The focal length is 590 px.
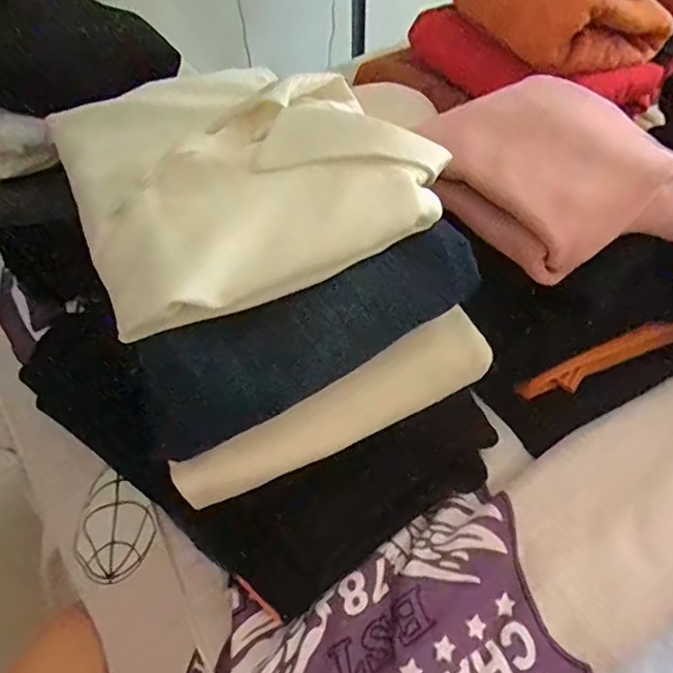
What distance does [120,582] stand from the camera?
482 millimetres

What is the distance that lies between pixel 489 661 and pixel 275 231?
32.3 cm

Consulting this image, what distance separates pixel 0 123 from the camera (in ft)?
1.551

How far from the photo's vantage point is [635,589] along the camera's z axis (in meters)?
0.441

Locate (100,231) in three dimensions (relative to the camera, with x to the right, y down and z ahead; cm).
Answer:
(-15.3, -6.8, 38.0)

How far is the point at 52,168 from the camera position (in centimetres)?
53.9

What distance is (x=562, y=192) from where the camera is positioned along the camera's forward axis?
432mm

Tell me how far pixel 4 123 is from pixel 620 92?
2.092ft

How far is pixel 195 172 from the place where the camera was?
0.377 m

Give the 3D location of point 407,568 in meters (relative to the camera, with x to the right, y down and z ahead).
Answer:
(0.053, 0.173, 0.438)

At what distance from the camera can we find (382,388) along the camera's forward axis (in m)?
0.402

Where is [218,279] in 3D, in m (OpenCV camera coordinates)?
(-0.068, -0.033, 0.339)

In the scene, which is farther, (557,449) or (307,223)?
(557,449)

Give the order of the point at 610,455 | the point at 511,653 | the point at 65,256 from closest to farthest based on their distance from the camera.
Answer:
the point at 511,653
the point at 610,455
the point at 65,256

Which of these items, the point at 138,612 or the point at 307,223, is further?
the point at 138,612

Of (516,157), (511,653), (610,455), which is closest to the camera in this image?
(511,653)

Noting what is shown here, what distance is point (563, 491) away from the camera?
48.2cm

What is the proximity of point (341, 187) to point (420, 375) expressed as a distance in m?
0.140

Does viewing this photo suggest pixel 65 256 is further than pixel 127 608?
Yes

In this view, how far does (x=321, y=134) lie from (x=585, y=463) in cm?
34.4

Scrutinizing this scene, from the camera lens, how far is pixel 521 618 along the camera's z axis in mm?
422

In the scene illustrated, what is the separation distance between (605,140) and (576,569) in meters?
0.330

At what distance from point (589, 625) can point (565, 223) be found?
28.9cm
